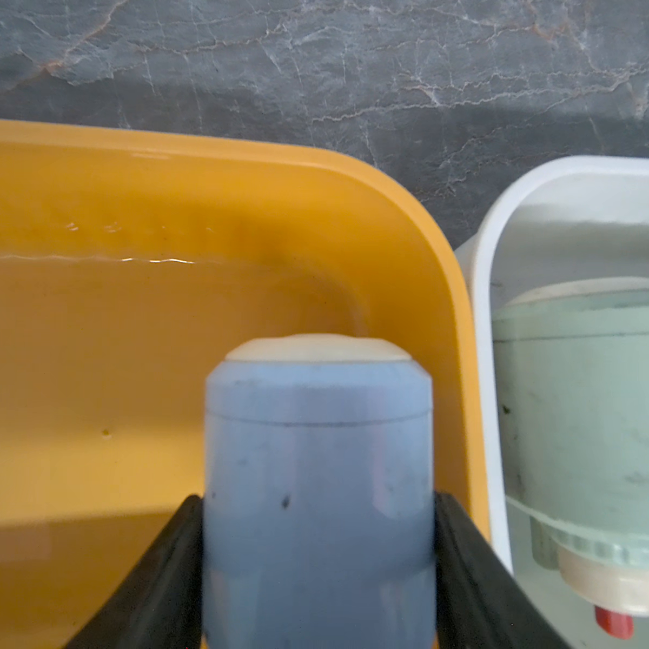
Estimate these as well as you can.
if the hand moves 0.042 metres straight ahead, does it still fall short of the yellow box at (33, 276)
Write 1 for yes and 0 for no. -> 1
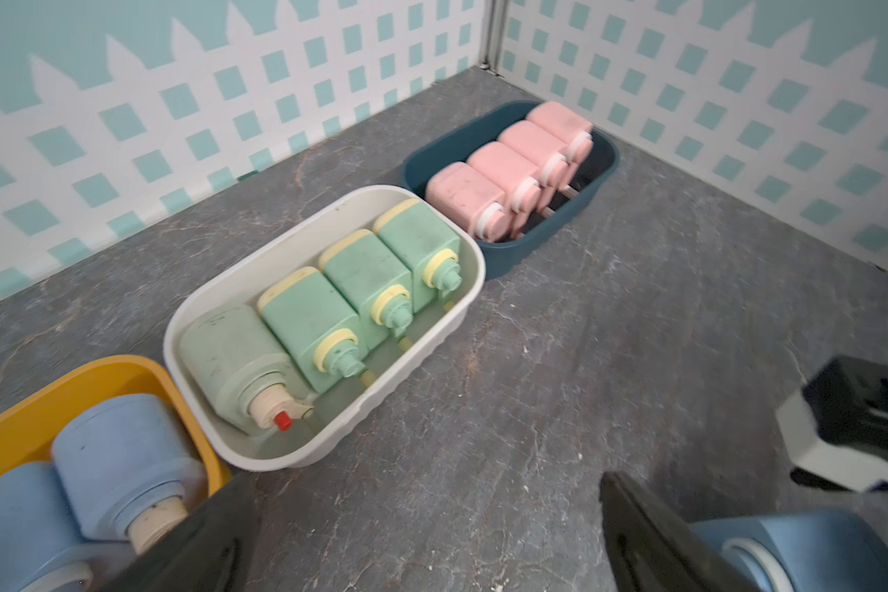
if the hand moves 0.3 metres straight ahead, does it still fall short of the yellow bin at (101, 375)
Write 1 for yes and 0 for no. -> 0
